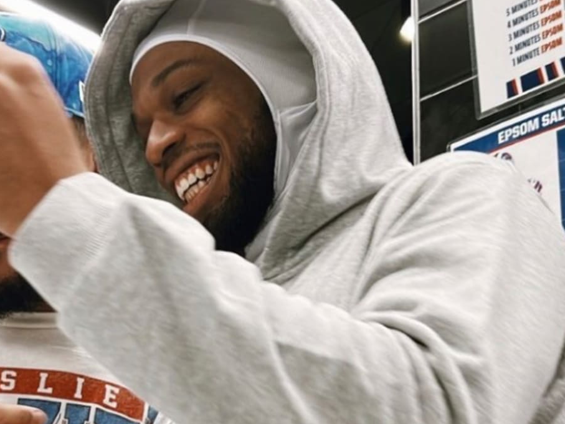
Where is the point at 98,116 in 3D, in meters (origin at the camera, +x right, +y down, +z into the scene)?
(-0.28, -0.14, 1.37)

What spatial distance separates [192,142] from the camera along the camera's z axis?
1.17 m

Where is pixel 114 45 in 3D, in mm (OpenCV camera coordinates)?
(-247, -243, 1325)

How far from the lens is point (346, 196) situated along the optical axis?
3.12 ft

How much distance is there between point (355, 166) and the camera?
980 mm

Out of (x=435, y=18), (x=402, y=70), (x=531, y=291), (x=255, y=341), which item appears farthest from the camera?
(x=402, y=70)

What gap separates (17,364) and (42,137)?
0.65 meters

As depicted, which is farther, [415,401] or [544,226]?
[544,226]

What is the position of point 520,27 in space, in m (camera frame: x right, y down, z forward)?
(0.42, -0.33, 1.61)

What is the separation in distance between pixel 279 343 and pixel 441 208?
241mm

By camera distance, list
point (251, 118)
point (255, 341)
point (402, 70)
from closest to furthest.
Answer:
1. point (255, 341)
2. point (251, 118)
3. point (402, 70)

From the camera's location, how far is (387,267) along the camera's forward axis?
2.29ft

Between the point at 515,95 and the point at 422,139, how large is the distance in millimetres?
194

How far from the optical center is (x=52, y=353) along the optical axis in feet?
3.96

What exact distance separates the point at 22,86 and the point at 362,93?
1.75ft

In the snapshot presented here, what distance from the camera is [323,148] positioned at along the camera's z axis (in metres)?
0.99

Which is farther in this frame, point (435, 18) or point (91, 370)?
point (435, 18)

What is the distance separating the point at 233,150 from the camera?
1149 mm

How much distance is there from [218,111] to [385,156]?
9.7 inches

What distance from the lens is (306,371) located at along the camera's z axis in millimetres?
560

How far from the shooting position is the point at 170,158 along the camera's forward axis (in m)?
1.18

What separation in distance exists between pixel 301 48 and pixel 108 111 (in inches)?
13.2
